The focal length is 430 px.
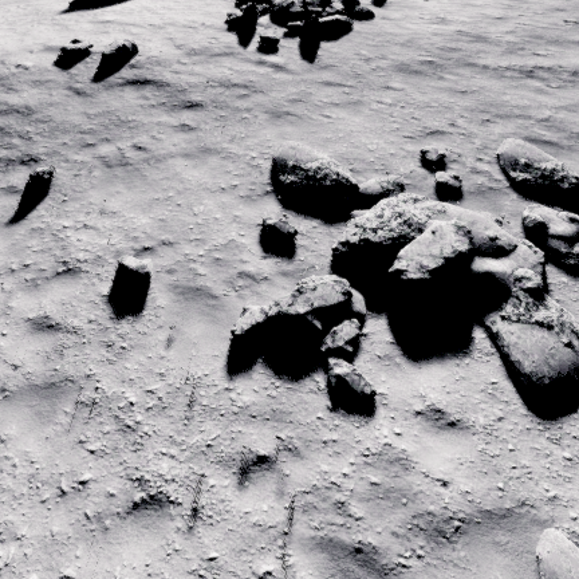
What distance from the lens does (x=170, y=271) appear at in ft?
23.6

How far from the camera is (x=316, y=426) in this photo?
5739mm

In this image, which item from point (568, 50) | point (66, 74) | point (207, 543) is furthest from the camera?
point (568, 50)

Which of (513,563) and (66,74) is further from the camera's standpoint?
(66,74)

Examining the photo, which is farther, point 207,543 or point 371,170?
point 371,170

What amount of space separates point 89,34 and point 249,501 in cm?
1585

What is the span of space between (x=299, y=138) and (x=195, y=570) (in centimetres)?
837

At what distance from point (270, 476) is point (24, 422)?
11.0 feet

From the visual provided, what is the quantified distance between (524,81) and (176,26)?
1108cm

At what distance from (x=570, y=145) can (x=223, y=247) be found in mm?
8119

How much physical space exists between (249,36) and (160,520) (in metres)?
13.9

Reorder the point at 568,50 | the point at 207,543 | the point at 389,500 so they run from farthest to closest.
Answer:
1. the point at 568,50
2. the point at 389,500
3. the point at 207,543

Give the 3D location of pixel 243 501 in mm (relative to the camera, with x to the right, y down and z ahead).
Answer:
(-579, 2456, 5165)

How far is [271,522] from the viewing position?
5061 mm

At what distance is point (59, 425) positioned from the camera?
18.3ft

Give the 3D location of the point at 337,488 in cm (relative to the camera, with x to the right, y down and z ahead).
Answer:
(51, 231, 532)

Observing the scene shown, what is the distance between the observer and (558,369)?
6357mm

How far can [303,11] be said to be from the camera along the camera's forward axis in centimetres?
1432

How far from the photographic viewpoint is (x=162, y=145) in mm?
9503

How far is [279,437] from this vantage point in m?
5.54

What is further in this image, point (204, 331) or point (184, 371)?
point (204, 331)

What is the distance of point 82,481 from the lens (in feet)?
17.0

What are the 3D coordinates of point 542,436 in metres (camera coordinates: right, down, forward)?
(3.12, 1.81, 5.95)
